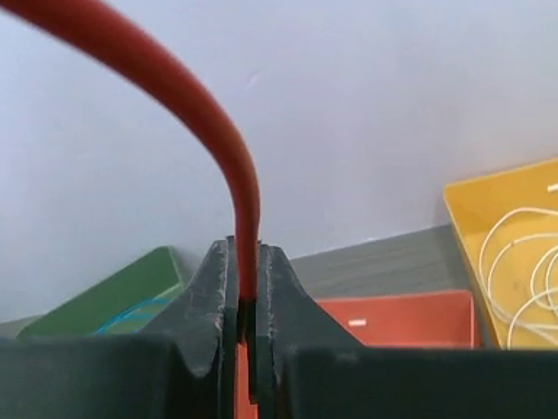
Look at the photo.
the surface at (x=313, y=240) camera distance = 570mm
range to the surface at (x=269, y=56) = 423mm
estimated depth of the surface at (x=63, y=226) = 562mm
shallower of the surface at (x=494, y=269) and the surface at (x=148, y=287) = the surface at (x=494, y=269)
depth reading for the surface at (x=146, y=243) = 579mm
